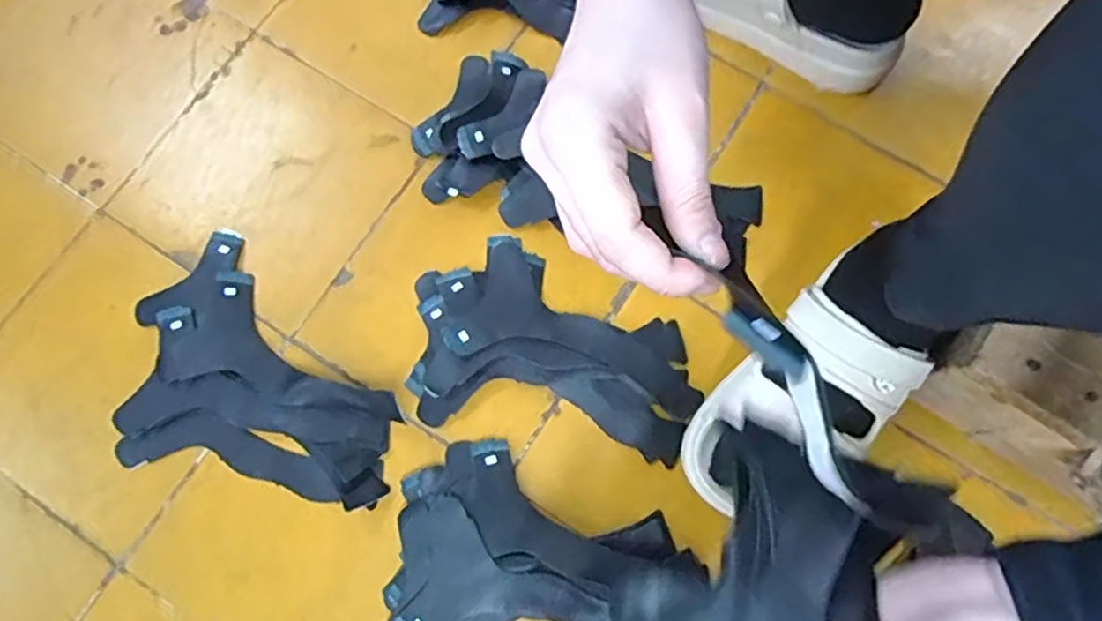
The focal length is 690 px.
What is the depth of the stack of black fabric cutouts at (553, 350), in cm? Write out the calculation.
Opposite edges: (423, 351), (702, 398)
Real span ≈ 21.8 cm
Span in pixels = √((702 - 423)² + (398 - 351)²) = 283 px
Distance = focal length · real span / span in pixels = 690 · 21.8 / 283 = 53.2 cm
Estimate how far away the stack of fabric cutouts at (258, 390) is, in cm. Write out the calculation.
Opposite edges: (113, 414), (383, 467)
Real span ≈ 20.7 cm
Span in pixels = √((383 - 113)² + (467 - 414)²) = 275 px
Distance = focal length · real span / span in pixels = 690 · 20.7 / 275 = 51.9 cm
